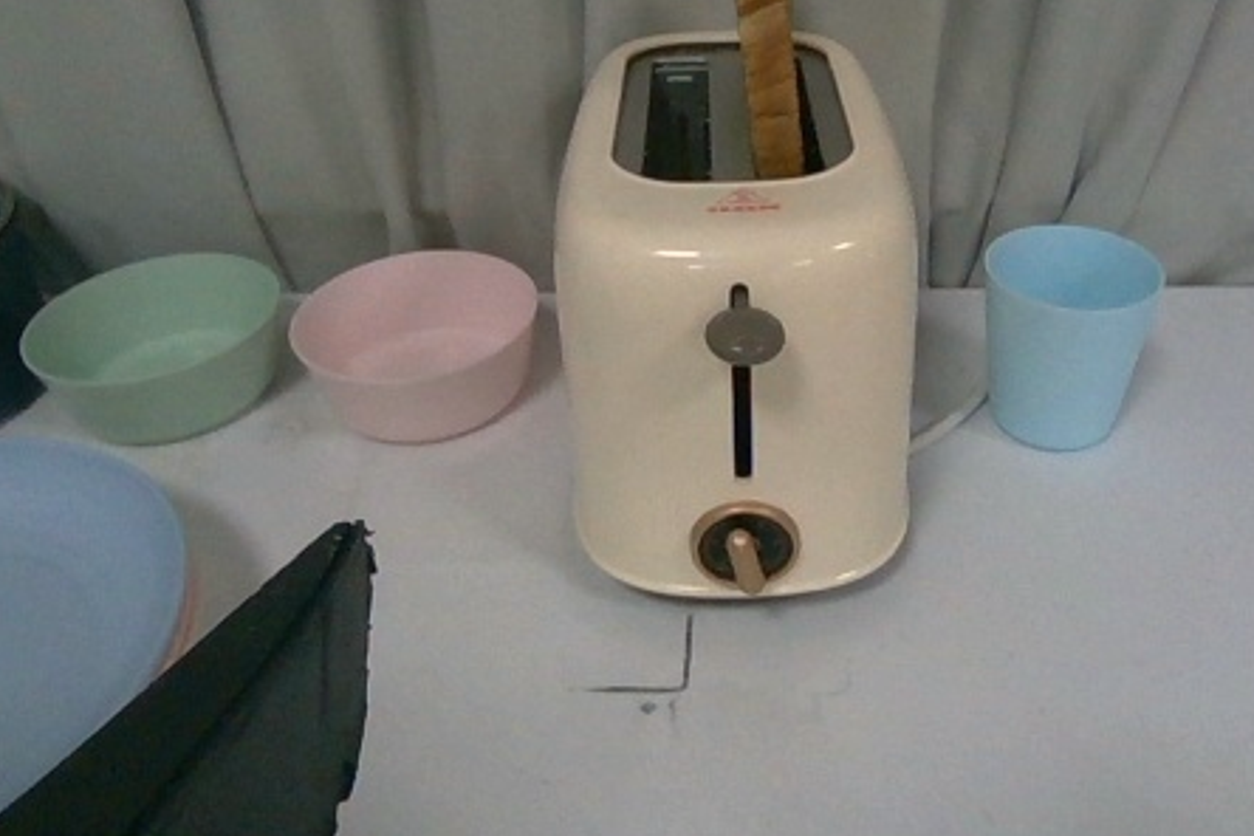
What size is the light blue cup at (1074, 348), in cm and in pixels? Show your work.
Actual span ≈ 10.1 cm
Edges: (1074, 227), (1074, 447)
Apparent span = 447 - 227 = 220 px
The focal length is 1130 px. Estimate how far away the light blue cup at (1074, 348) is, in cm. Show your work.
Depth = focal length · actual span / apparent span = 1130 · 10.1 / 220 = 51.9 cm
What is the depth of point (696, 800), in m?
0.359
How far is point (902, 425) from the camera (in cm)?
40.3
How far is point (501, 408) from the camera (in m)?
0.535
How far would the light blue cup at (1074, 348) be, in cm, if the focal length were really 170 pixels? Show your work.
Depth = focal length · actual span / apparent span = 170 · 10.1 / 220 = 7.8 cm
